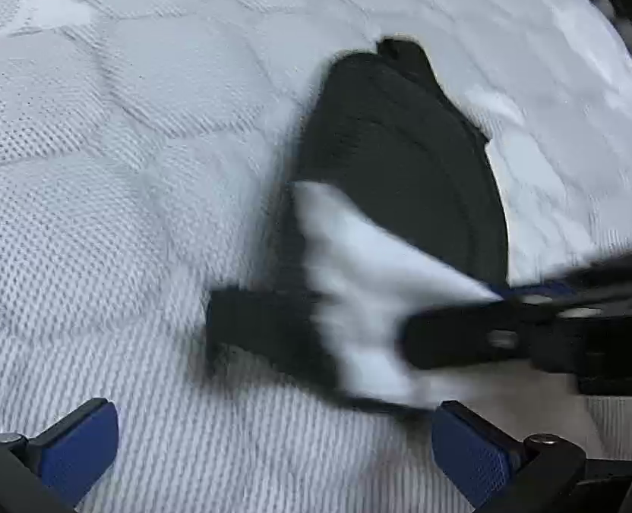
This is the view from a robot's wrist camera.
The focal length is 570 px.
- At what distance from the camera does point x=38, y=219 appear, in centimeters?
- 18.1 centimeters
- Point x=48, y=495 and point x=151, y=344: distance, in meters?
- 0.101 meters
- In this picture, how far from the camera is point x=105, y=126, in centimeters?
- 21.0 centimeters
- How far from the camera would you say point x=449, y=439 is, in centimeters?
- 13.6 centimeters
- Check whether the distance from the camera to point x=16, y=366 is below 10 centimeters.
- nope
